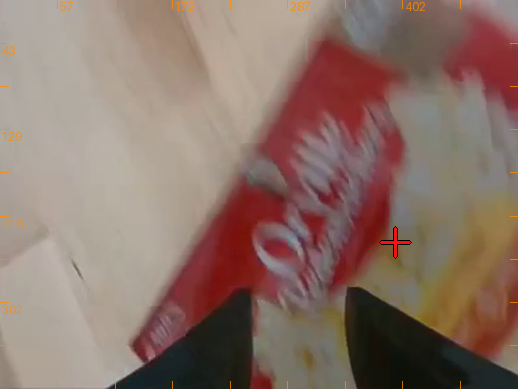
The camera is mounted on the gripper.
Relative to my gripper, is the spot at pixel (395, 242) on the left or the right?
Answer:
right
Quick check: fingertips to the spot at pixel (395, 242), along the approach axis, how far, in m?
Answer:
0.025 metres
